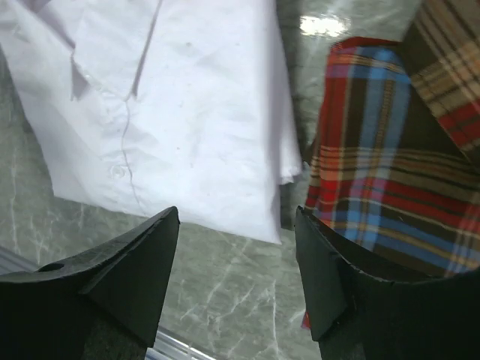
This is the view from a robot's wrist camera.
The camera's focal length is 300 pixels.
Suppose the gripper extends 20 millimeters forward. Do the fingertips end up beyond the point level with the plaid shirt at pixel x=395, y=179?
a. Yes
b. No
=> b
The white shirt at pixel x=155, y=100 is the goal: which vertical direction on screen gets the plaid shirt at pixel x=395, y=179 there?
a. up
b. down
=> a
The plaid shirt at pixel x=395, y=179 is where the white shirt at pixel x=155, y=100 has to end up. Which way does it move, left or right?
a. right
b. left
=> a
